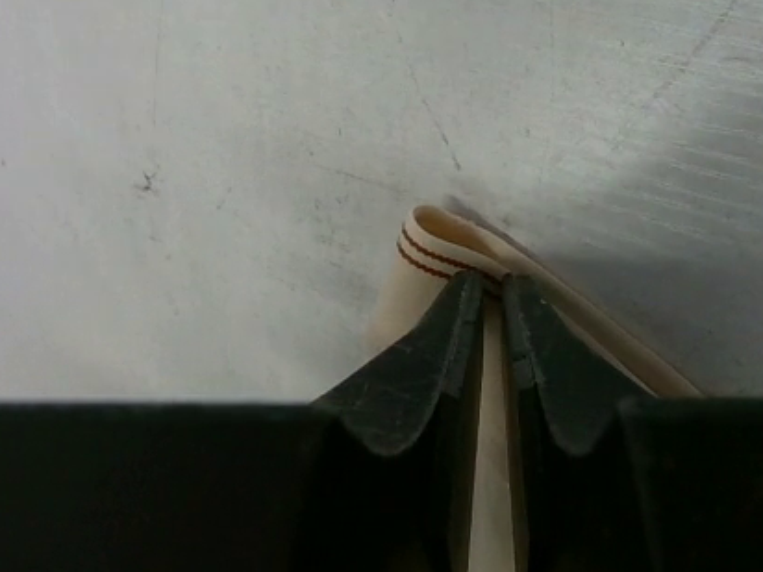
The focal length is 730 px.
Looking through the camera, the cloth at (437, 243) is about 152 millimeters away.
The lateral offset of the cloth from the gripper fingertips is 9 millimeters left.
